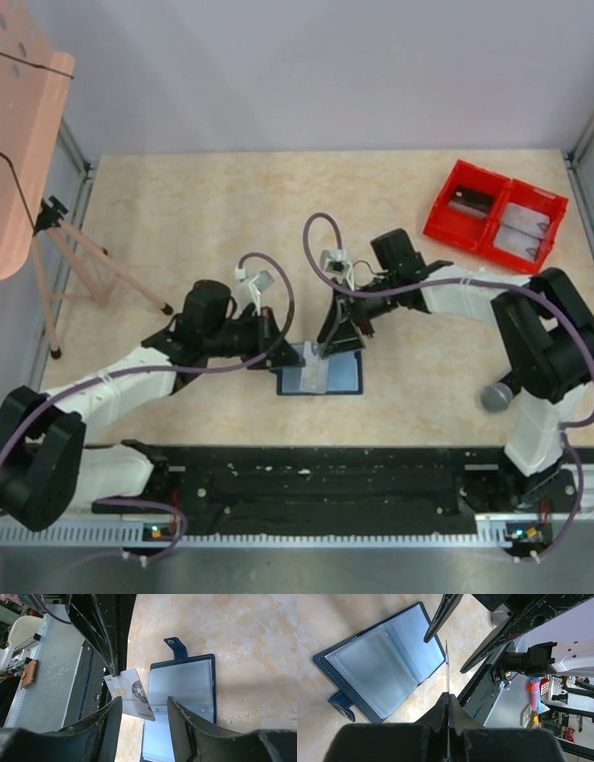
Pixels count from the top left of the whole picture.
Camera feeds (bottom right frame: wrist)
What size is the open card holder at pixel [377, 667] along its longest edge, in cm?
17.2 cm
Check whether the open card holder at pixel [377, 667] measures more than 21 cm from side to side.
no
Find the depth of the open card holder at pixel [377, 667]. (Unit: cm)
18.0 cm
